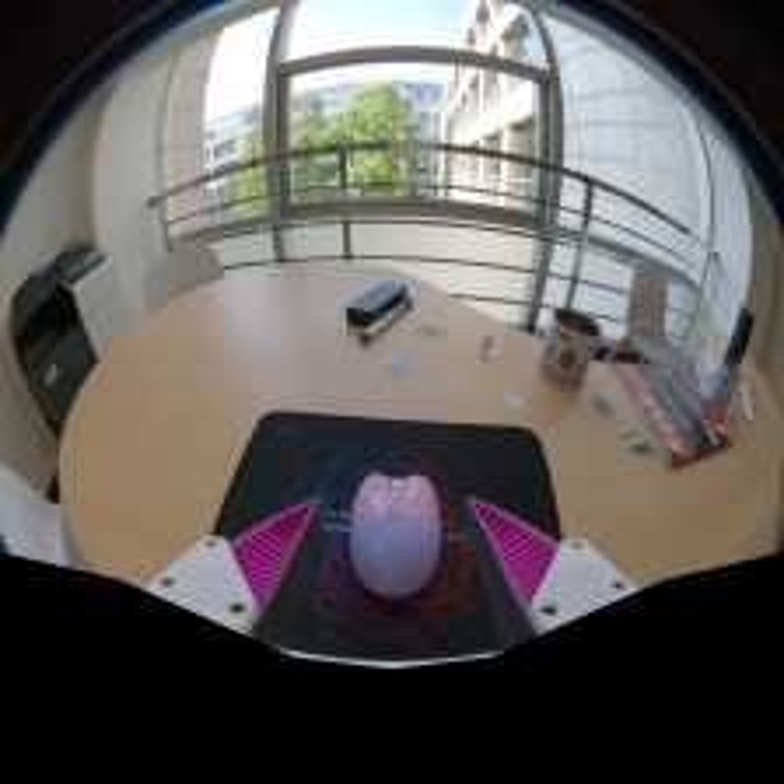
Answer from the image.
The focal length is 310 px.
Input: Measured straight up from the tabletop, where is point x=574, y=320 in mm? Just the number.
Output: 74
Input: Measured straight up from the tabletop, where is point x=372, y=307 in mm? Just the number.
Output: 33
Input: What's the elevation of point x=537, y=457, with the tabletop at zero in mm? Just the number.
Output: 0
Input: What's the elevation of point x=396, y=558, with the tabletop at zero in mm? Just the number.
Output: 37
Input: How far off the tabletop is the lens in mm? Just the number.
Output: 233
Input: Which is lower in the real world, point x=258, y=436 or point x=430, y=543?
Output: point x=258, y=436
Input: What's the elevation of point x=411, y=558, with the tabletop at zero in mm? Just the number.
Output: 37
